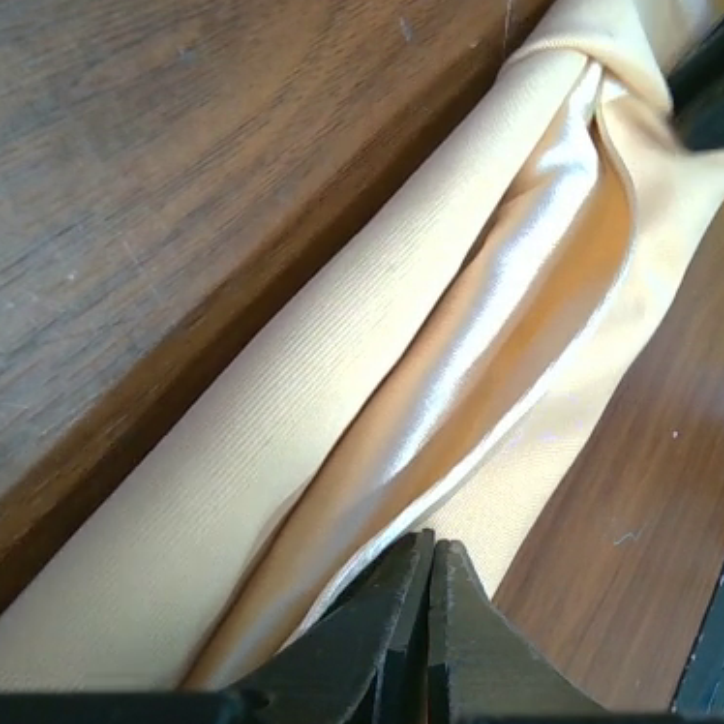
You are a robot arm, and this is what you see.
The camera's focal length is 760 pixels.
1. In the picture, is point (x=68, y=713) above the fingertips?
Nope.
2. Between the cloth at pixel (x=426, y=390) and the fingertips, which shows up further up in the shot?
The cloth at pixel (x=426, y=390).
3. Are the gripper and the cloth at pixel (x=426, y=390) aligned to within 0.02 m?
Nope.
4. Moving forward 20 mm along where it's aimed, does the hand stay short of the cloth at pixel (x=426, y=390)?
Nope.
